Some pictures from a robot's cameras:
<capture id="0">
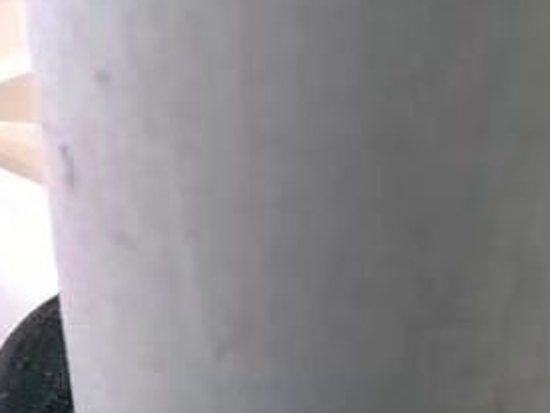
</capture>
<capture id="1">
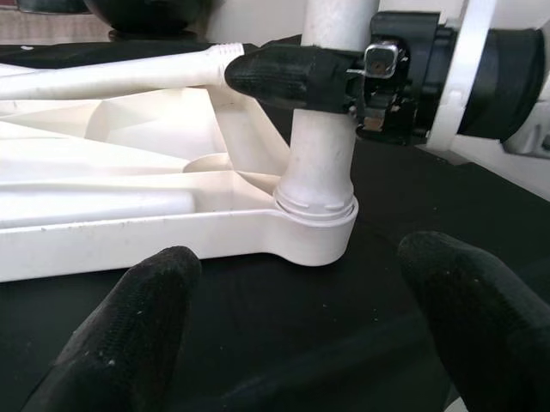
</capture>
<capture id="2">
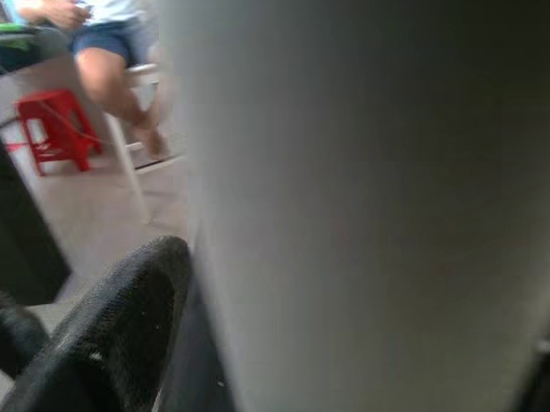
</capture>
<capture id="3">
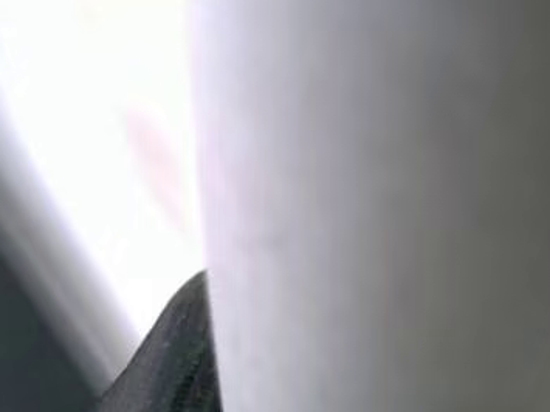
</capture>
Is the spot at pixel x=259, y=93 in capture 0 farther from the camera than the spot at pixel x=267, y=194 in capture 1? No
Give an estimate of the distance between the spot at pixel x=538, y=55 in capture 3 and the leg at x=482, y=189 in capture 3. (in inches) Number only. 0.4
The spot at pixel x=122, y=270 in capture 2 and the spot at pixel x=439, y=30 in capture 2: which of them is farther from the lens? spot at pixel x=122, y=270 in capture 2
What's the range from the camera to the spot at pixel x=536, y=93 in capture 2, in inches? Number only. 1.8
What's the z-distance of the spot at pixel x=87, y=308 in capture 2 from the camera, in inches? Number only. 2.6
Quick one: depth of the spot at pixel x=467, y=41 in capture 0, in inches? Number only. 1.9
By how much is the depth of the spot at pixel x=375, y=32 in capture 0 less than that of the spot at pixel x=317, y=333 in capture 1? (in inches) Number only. 6.0
